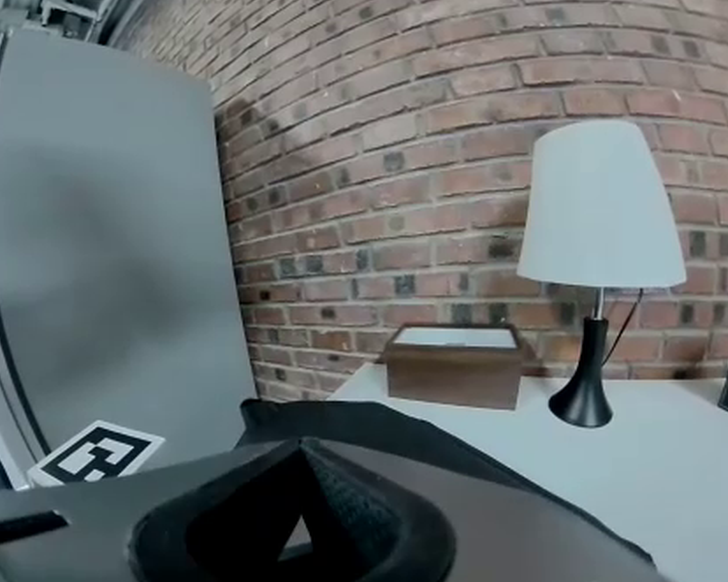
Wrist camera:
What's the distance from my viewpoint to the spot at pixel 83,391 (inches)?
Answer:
10.4
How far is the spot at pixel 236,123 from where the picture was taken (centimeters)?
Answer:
61.1
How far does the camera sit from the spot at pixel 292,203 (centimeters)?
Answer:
59.4
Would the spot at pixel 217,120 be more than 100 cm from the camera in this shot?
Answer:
Nope
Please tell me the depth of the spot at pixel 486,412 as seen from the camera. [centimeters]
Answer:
37.6
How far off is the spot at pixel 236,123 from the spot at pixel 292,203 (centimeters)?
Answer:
30.9
